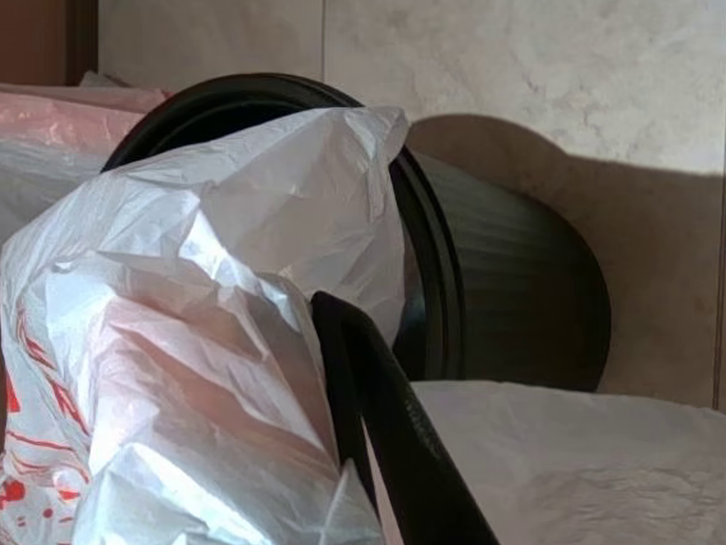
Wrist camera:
Operator: Where along the depth axis is the surface at <624, 351>, counting from the camera? Report lengths in centimeters. Return JSON.
Robot: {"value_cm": 54}
Operator: Where along the depth axis is the surface at <675, 18>, counting from the camera? Report lengths in centimeters. Return JSON.
Robot: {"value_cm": 54}
Operator: Where along the depth axis is the surface at <680, 276>, counting from the camera? Report lengths in centimeters. Return JSON.
Robot: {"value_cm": 53}
Operator: Where along the depth axis is the surface at <494, 152>, counting from the camera? Report lengths in centimeters. Return JSON.
Robot: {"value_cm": 61}
Operator: Where along the depth axis is the surface at <565, 74>, counting from the camera? Report lengths in centimeters. Return JSON.
Robot: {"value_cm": 58}
Operator: Where along the depth axis is the surface at <688, 120>, counting from the camera? Report lengths in centimeters. Return JSON.
Robot: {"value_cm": 53}
